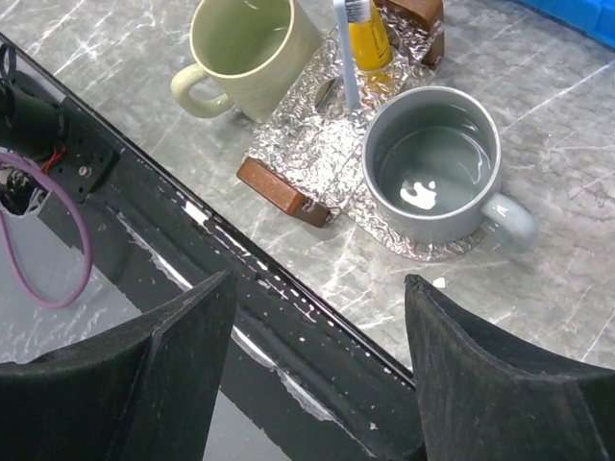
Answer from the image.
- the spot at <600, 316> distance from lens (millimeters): 296
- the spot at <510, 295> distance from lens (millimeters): 318
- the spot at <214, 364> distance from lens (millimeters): 126
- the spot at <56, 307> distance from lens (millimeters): 462
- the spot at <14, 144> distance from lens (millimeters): 446
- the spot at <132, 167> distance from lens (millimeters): 458
